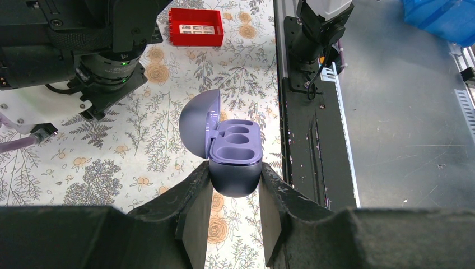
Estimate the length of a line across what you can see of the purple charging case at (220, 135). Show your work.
Real size ~ 5.5 cm
Edges: (194, 97), (256, 185)
Size in pixels = sqrt((256 - 194)**2 + (185 - 97)**2) = 108 px
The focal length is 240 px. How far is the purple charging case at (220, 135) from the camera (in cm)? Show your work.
Depth = focal length * real size / size in pixels = 240 * 5.5 / 108 = 12.2 cm
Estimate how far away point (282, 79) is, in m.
0.498
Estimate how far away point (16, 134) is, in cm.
34.6
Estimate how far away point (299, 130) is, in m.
0.458
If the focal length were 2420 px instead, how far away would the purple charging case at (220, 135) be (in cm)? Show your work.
Depth = focal length * real size / size in pixels = 2420 * 5.5 / 108 = 123.2 cm
